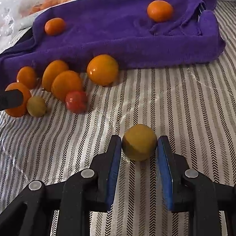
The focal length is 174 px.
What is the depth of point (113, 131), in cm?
15.2
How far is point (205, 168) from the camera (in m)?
0.118
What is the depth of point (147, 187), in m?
0.116
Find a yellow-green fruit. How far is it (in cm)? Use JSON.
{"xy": [139, 142], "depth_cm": 11.3}
